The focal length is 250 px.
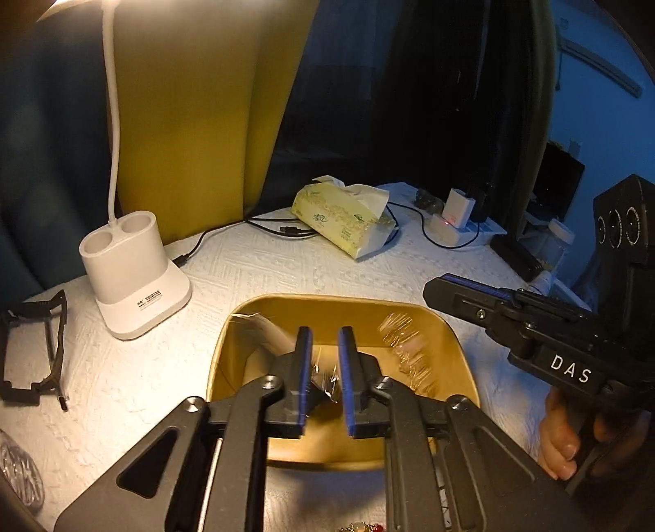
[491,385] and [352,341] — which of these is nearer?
[352,341]

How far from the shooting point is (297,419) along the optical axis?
67mm

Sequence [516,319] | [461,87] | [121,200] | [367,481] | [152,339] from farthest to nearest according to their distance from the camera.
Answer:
[461,87]
[121,200]
[152,339]
[367,481]
[516,319]

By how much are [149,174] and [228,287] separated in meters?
0.158

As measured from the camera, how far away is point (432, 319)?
0.182m

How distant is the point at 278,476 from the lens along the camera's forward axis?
0.395ft

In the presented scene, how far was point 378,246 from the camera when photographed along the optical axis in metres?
0.323

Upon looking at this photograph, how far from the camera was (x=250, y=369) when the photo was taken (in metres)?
0.175

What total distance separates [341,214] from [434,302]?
188 millimetres

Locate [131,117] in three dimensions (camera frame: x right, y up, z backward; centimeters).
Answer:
(-19.2, 14.9, -16.1)

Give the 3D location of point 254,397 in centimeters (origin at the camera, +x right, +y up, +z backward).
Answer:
(-2.3, -4.2, -7.2)

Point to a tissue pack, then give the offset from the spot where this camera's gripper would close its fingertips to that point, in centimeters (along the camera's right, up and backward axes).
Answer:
[348,216], offset (2.9, 9.5, -16.6)

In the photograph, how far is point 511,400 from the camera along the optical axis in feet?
0.569

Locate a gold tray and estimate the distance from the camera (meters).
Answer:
[229,348], 0.149 meters

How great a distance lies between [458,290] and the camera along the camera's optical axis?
4.94 inches

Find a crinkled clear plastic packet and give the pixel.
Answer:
[325, 378]

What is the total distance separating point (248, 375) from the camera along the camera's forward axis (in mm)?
170

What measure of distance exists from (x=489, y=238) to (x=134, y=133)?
0.569 m

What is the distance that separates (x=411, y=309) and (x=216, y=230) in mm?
272

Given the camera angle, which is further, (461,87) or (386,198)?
(461,87)
